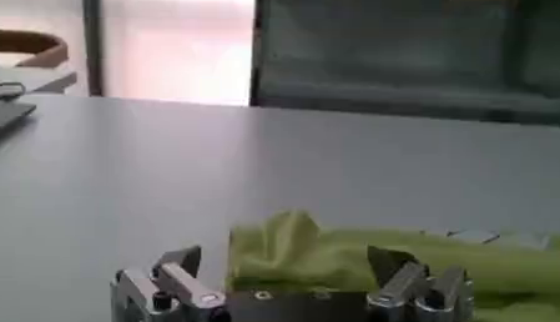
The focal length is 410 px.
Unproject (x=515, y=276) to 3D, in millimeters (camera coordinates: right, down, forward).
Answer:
(143, 70, 257)

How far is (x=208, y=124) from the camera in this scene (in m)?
0.544

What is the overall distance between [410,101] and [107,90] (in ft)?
4.185

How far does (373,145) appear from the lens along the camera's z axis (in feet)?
1.695

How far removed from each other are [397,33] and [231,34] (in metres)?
0.647

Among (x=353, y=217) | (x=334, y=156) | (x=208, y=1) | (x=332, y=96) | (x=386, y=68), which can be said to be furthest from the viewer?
(x=208, y=1)

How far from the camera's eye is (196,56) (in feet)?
5.595

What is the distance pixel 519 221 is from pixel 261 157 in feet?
0.810

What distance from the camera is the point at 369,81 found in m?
1.267

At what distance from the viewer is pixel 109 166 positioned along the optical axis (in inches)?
15.44

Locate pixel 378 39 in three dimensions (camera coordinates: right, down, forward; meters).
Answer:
(0.356, -0.443, 1.505)

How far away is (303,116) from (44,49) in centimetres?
140.7

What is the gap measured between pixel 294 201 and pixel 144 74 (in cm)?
156.4

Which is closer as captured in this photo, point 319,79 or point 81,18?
point 319,79

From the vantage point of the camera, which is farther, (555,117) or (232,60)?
(232,60)

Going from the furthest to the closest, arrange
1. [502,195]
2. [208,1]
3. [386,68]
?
[208,1] → [386,68] → [502,195]

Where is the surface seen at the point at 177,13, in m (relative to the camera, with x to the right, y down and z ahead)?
(-0.418, -0.603, 1.646)

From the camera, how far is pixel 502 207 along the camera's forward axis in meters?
0.381

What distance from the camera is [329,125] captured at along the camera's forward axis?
0.586 metres

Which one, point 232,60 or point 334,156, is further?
point 232,60

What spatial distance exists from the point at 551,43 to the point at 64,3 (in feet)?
5.947

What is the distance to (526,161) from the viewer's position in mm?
509

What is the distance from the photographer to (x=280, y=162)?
17.21 inches
